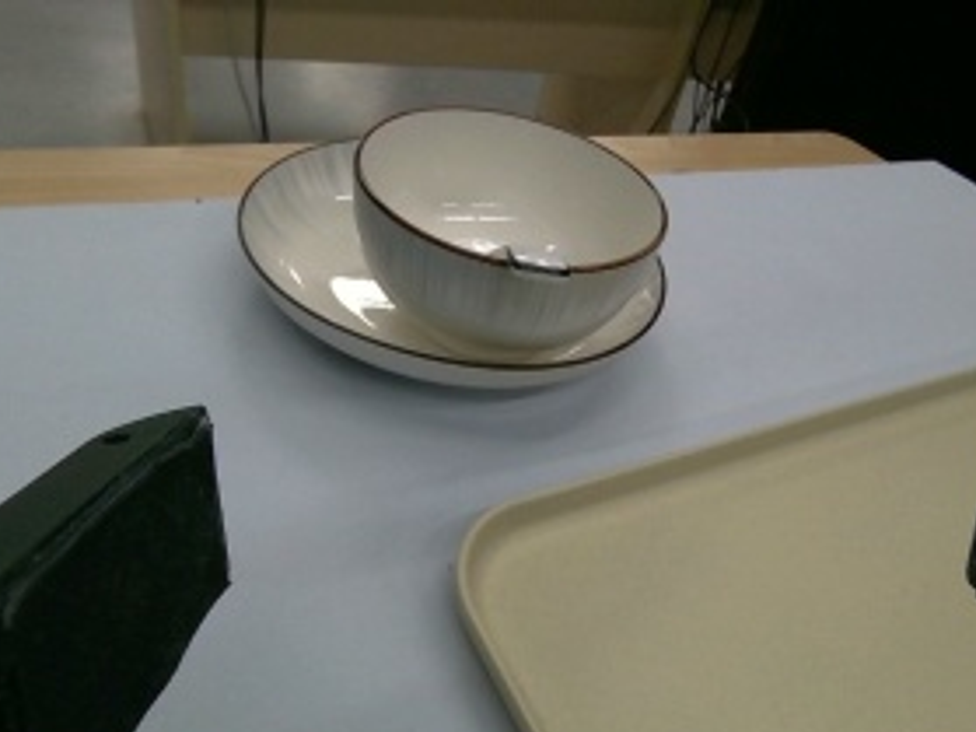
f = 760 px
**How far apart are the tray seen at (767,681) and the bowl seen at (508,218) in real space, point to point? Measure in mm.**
About 203mm.

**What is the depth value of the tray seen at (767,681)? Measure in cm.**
About 22.5cm.

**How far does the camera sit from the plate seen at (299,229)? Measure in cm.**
About 32.9cm.

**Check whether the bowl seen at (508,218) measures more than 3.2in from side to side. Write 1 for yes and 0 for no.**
1

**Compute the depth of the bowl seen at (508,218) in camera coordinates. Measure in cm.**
About 31.9cm.

